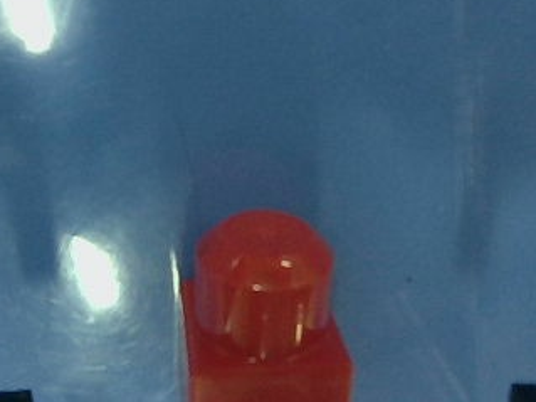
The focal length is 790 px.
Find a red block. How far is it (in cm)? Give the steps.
Location: (271, 367)
Edges: (189, 367), (350, 359)
Apparent size = √((350 - 189)² + (367 - 359)²) = 161 px
Real size ≈ 3.1 cm
Distance from the camera = focal length × real size / apparent size = 790 × 3.1 / 161 = 15.2 cm
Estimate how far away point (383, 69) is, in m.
0.161
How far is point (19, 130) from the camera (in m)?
0.159
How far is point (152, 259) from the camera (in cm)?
17.6
